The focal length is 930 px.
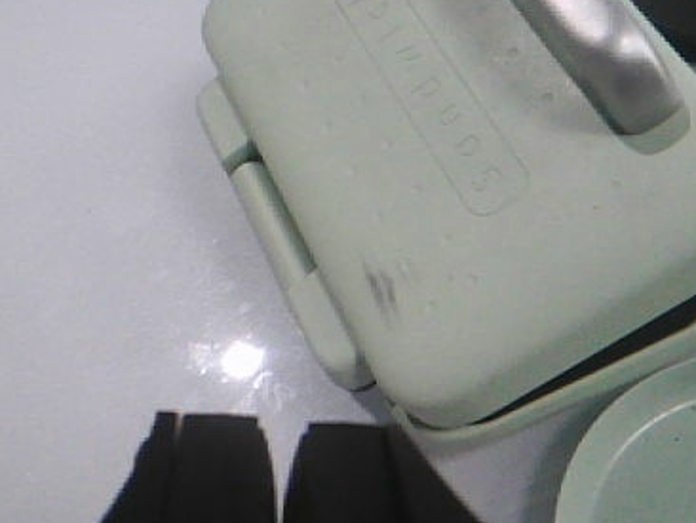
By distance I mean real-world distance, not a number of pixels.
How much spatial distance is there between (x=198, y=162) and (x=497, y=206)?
0.246 m

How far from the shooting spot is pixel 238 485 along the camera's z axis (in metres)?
0.097

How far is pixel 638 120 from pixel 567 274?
0.059 m

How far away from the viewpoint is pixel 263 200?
0.439m

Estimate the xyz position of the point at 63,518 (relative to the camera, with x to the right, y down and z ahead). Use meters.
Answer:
(-0.144, 0.130, 0.466)

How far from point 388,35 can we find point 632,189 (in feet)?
0.432

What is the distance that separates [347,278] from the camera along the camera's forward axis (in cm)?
38.3

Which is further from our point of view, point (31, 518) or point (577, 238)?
point (31, 518)

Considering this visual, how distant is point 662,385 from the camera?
41.7cm

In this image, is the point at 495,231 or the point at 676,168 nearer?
the point at 676,168

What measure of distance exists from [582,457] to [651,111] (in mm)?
156

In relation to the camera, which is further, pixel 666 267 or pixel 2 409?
pixel 2 409

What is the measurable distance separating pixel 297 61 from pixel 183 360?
0.172 meters

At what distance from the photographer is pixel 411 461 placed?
10.3 centimetres

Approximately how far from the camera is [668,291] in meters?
0.338

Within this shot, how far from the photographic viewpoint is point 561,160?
0.357 meters

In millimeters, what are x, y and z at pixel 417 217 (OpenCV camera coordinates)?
(28, -18, 378)

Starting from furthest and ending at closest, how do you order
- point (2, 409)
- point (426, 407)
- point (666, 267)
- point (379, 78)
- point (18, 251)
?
point (18, 251) → point (2, 409) → point (379, 78) → point (426, 407) → point (666, 267)

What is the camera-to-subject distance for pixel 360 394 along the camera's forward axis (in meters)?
0.466

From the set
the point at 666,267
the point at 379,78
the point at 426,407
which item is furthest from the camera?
the point at 379,78

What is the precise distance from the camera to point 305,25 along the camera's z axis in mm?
436

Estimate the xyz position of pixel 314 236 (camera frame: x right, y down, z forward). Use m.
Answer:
(-0.014, -0.011, 0.399)

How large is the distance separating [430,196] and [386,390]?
0.080 meters
